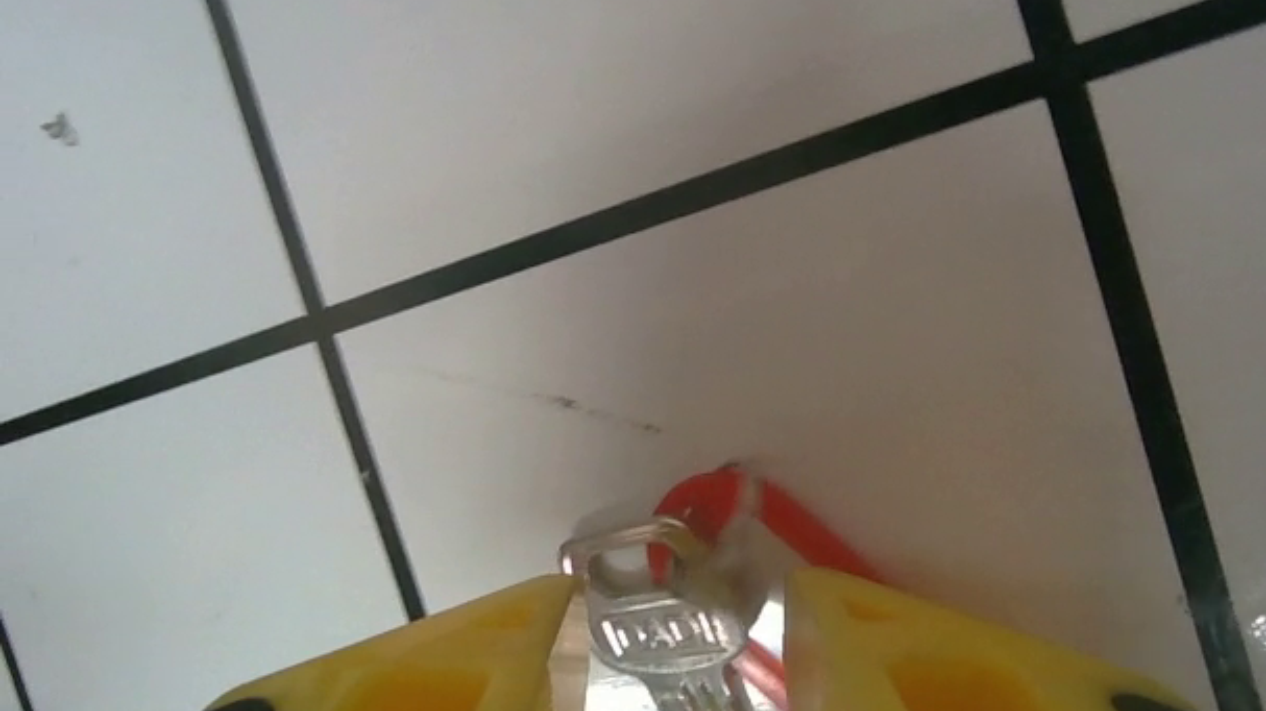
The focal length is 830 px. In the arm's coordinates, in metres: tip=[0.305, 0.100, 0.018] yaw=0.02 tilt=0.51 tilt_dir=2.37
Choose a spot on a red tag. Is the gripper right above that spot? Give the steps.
Red tag: pixel (804, 534)
Where the gripper would land: (705, 587)
Offset right in the image ≈ 0.011 m
Offset up in the image ≈ 0.007 m
Image right, in the arm's axes = (cos(yaw), sin(yaw)) = (cos(0.02), sin(0.02)) = (1.000, 0.020)
Image up, in the arm's axes = (-sin(yaw), cos(yaw)) = (-0.020, 1.000)
Move = offset right × image right + offset up × image up = 0.011 × (1.000, 0.020) + 0.007 × (-0.020, 1.000) = (0.011, 0.007) m
New position = tip + move = (0.305, 0.100) + (0.011, 0.007) = (0.316, 0.107) m
Length of the move = √(0.011² + 0.007²) = 0.013 m
Lined up (within 0.02 m)? 0.013 < 0.02, so yes
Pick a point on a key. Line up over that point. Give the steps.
Key: pixel (662, 628)
Where the gripper would land: (705, 587)
Offset right in the image ≈ -0.006 m
Offset up in the image ≈ -0.006 m
Image right, in the arm's axes = (cos(yaw), sin(yaw)) = (cos(0.02), sin(0.02)) = (1.000, 0.020)
Image up, in the arm's axes = (-sin(yaw), cos(yaw)) = (-0.020, 1.000)
Move = offset right × image right + offset up × image up = -0.006 × (1.000, 0.020) + (-0.006) × (-0.020, 1.000) = (-0.006, -0.006) m
New position = tip + move = (0.305, 0.100) + (-0.006, -0.006) = (0.299, 0.094) m
Length of the move = √((-0.006)² + (-0.006)²) = 0.008 m
Lined up already (within 0.02 m)? 0.008 < 0.02, so yes
